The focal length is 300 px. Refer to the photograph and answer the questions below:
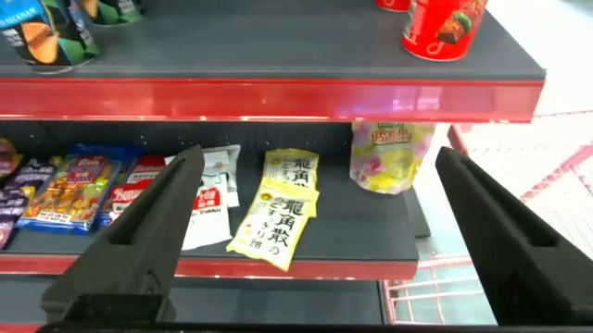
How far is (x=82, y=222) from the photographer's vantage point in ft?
2.09

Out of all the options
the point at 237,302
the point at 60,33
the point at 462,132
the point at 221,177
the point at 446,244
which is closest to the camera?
the point at 60,33

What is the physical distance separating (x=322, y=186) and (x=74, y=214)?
0.54 metres

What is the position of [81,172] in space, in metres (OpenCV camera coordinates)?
(-0.497, 0.009, 0.713)

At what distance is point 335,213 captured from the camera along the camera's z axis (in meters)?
0.67

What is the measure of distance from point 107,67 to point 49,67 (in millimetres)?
50

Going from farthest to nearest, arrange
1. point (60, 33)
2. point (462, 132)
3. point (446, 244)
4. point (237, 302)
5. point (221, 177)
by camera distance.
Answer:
point (446, 244) > point (237, 302) > point (221, 177) > point (462, 132) > point (60, 33)

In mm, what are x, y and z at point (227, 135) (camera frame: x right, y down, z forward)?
(-164, -81, 752)

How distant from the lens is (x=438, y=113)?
296 mm

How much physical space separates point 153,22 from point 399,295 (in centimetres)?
94.4

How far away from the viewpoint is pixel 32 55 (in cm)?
27.9

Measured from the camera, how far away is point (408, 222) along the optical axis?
0.65 metres

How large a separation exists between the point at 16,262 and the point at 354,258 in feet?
2.25

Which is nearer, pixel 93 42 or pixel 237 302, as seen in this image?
pixel 93 42

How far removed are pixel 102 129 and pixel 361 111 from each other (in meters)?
0.71

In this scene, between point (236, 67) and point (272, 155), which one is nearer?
point (236, 67)

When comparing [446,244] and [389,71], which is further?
[446,244]

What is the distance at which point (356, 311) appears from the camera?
891 millimetres

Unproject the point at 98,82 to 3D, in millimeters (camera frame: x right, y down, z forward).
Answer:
(-187, -82, 292)

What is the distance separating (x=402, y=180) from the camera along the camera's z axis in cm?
66.8

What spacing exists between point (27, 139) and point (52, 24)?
0.70 metres

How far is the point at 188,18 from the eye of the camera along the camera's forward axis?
0.38 m

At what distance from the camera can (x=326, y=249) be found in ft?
2.01
